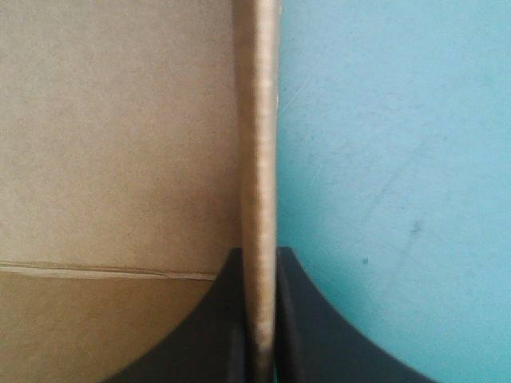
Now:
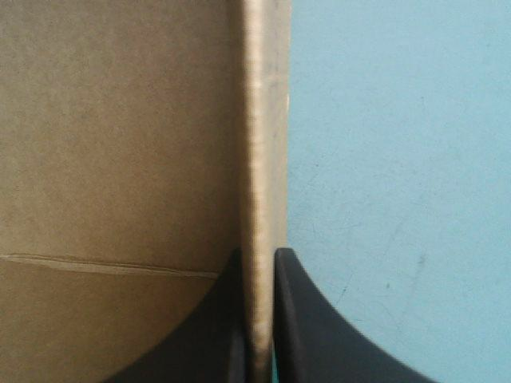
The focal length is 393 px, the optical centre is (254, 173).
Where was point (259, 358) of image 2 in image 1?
moved
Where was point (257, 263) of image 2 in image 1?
moved
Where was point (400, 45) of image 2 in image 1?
out of view
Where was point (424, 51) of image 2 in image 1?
out of view
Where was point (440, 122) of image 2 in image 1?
[462, 33]
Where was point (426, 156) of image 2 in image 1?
[437, 86]
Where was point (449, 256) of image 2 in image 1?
[458, 224]
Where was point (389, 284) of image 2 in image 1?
[370, 259]
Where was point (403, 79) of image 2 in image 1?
out of view
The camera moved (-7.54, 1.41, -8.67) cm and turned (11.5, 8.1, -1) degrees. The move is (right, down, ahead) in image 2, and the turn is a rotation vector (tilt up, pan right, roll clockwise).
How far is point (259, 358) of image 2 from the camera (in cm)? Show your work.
In image 1: it moved, so can't triangulate
Depth ≈ 9.0 cm
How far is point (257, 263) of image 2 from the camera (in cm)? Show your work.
In image 1: it moved, so can't triangulate
Depth ≈ 9.2 cm
